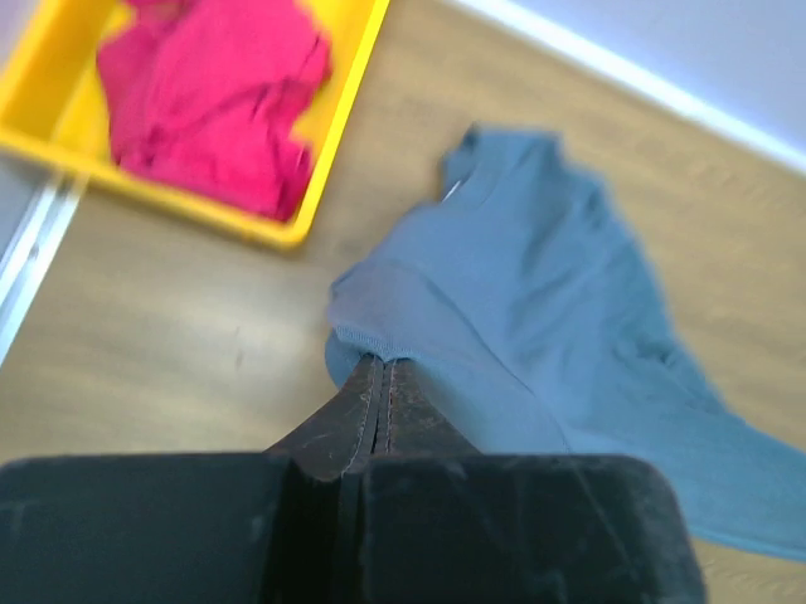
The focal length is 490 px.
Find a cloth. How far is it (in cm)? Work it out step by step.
Position in the image: (208, 81)
Edge pixels: (100, 76), (300, 112)
Size in pixels = sqrt((300 - 100)^2 + (112 - 76)^2) = 203 px
Real size ≈ 17.2 cm
Distance = focal length * real size / size in pixels = 490 * 17.2 / 203 = 41.5 cm
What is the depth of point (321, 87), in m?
0.484
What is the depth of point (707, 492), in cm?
50.1
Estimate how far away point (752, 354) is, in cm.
57.3
